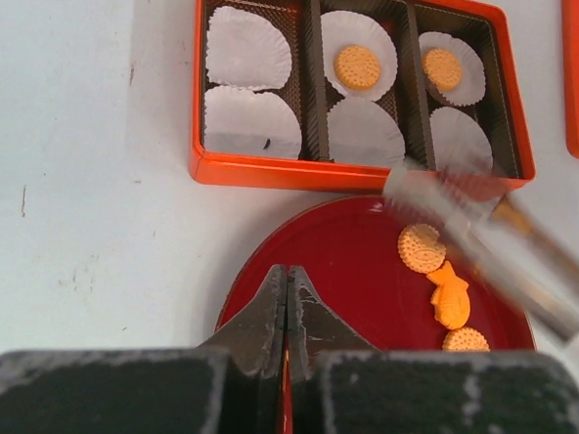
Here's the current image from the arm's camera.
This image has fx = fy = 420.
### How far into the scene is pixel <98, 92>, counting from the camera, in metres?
0.359 metres.

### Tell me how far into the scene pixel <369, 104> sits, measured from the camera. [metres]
0.413 metres.

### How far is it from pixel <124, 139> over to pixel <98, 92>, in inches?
1.9 inches.

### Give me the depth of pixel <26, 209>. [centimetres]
31.9 centimetres.

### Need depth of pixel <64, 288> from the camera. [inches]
12.3 inches.

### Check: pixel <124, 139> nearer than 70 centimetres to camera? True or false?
True.

